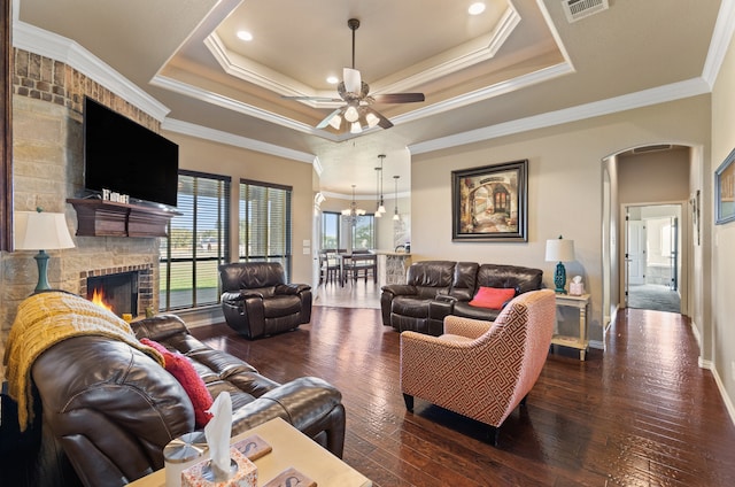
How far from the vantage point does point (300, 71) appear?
13.8 feet

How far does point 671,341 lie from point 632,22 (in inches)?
155

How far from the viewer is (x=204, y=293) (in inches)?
203

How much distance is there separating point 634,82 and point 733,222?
1785mm

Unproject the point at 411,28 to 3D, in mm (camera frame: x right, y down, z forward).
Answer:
(443, -2158, 3342)

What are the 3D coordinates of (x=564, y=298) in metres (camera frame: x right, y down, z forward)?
(2.30, 0.64, 3.89)

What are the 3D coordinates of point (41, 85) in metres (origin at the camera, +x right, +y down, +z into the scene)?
(-2.79, -1.35, 2.86)

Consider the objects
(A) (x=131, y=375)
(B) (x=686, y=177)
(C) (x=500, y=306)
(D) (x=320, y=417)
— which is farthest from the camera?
(B) (x=686, y=177)

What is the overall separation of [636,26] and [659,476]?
3.14m

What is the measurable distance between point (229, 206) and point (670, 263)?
495 inches

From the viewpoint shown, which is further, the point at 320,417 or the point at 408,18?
the point at 408,18

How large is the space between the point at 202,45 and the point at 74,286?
265cm

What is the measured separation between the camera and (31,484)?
52.5 inches

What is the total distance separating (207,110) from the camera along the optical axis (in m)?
4.33

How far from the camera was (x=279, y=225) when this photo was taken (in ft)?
20.1

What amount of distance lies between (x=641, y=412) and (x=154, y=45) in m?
5.05

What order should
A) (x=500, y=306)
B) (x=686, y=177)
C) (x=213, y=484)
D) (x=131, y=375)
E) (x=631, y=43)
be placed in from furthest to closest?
(x=686, y=177)
(x=500, y=306)
(x=631, y=43)
(x=131, y=375)
(x=213, y=484)

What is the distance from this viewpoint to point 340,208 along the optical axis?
1227 cm

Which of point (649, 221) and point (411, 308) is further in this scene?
point (649, 221)

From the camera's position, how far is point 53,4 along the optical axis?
2438mm

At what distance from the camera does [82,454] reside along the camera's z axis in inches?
36.7

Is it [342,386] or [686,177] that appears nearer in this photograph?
[342,386]

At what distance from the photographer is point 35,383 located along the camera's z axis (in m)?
1.05
